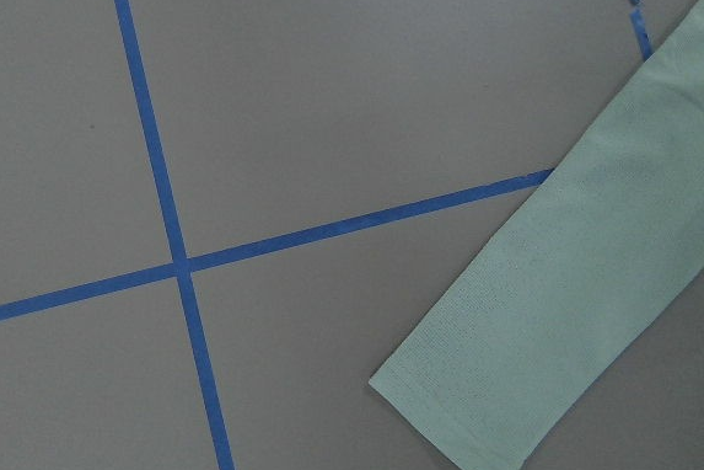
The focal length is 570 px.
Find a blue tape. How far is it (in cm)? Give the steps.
Location: (254, 249)
Opposite edges: (191, 265), (548, 175)
Apparent span = sqrt((548 - 191)^2 + (265 - 175)^2) = 368 px
Actual span ≈ 27.9 cm
Depth = focal length * actual span / apparent span = 570 * 27.9 / 368 = 43.2 cm
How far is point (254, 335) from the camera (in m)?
0.402
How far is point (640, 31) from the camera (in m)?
0.470
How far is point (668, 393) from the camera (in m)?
0.429
